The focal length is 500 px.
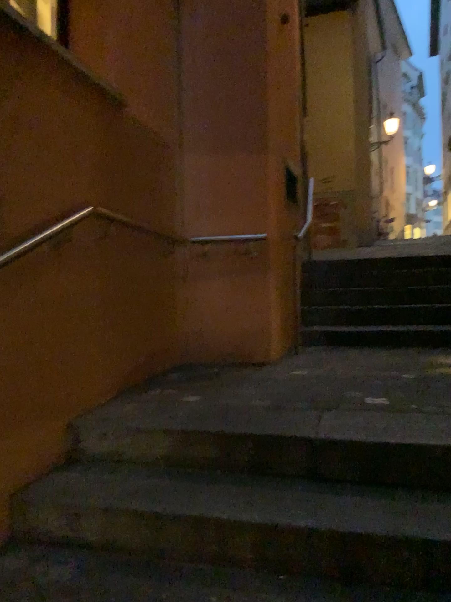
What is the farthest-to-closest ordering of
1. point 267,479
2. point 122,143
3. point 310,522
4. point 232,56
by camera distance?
point 232,56
point 122,143
point 267,479
point 310,522

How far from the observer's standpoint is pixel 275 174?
3260 millimetres

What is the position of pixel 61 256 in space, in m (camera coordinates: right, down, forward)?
(-0.67, -0.15, 2.04)

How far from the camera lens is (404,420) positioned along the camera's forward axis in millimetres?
1925

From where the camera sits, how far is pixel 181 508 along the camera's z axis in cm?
161

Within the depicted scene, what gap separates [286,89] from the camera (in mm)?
3361

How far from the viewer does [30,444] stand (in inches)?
72.4

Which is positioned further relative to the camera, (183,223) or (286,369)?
(183,223)

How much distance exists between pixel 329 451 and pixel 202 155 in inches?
86.6

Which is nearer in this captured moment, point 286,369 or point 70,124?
point 70,124

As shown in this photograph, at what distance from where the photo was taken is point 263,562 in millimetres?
1506

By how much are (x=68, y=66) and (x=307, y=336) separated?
8.68 feet

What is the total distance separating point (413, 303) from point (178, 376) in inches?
93.5

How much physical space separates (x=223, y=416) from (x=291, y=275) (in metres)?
1.61

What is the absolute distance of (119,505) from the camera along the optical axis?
1.67 meters

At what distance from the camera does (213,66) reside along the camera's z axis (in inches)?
130

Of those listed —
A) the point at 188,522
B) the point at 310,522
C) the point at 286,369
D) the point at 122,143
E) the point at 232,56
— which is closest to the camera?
the point at 310,522

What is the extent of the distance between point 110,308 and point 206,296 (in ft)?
3.34

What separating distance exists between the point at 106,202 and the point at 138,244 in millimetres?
375

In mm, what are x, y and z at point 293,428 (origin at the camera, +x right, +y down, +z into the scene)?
(263, 507, 1903)

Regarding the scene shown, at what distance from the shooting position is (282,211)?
331 cm

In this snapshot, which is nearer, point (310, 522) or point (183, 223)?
point (310, 522)

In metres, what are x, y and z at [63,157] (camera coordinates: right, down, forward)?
(-0.67, -0.57, 2.08)
